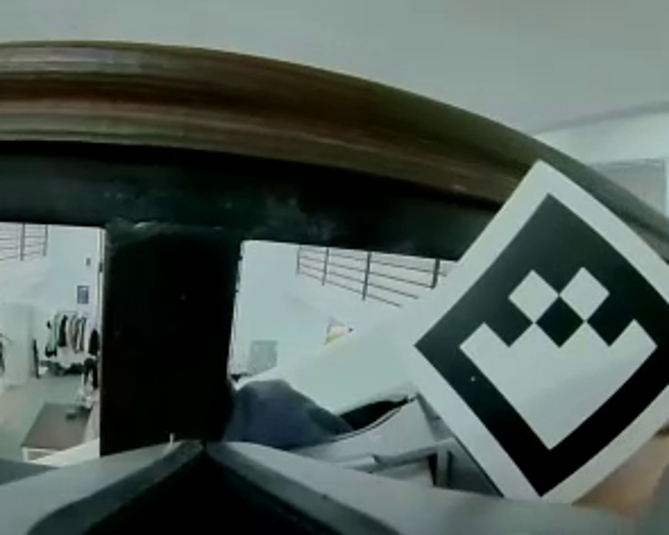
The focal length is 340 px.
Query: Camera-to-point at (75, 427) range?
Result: 11.3ft
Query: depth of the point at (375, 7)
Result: 10.9ft
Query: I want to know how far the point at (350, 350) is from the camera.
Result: 6.4ft
